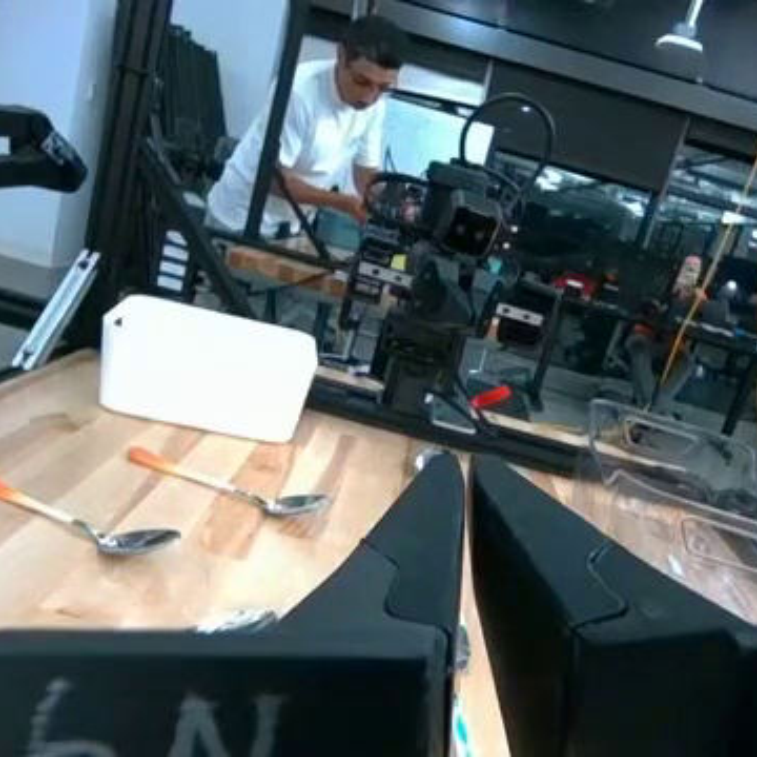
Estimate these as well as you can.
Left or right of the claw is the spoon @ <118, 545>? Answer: left
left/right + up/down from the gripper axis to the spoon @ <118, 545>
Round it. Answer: left 18 centimeters; down 17 centimeters
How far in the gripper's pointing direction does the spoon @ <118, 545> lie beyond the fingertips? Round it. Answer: about 23 centimeters
